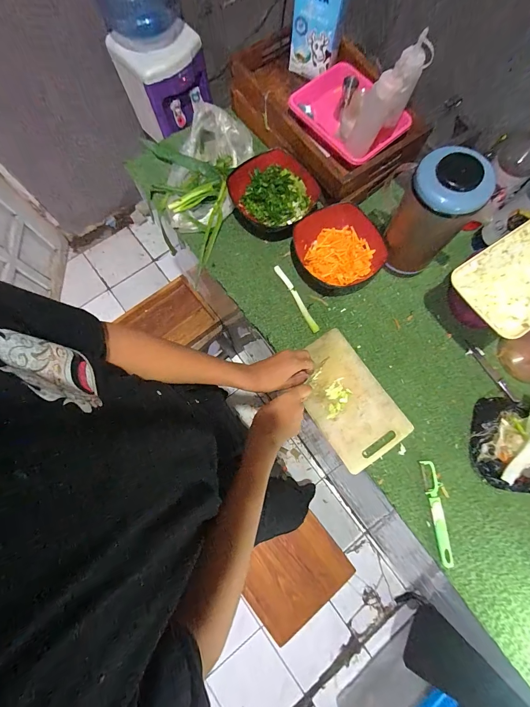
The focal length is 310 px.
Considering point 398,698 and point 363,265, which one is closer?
point 363,265

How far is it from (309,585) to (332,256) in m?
1.237

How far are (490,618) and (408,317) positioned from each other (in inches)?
21.37

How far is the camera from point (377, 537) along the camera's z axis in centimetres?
144.7

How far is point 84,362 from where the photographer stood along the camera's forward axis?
0.277 meters

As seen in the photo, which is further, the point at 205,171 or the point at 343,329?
the point at 205,171

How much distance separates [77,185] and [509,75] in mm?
1880

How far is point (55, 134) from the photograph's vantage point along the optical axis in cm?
143.9

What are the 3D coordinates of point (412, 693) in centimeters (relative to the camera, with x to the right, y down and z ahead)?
(54.9, 126.3, 113.3)

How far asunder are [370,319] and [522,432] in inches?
13.26

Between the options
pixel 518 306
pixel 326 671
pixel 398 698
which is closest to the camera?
pixel 518 306

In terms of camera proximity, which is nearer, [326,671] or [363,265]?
[363,265]

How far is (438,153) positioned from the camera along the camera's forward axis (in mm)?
483

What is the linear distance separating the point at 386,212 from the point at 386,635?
5.638ft

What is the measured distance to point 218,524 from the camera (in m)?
0.372

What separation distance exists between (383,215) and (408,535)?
4.583ft

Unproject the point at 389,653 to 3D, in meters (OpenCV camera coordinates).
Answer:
(0.530, 1.282, 1.303)

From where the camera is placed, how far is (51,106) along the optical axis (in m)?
1.312

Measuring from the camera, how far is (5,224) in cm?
129.8

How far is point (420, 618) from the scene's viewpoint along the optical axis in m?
1.281

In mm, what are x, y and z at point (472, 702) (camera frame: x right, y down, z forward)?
(658, 1105, 968)

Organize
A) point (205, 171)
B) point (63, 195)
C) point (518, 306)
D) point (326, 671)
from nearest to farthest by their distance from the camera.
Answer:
point (518, 306) → point (205, 171) → point (326, 671) → point (63, 195)

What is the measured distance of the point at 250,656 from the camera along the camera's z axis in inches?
56.44
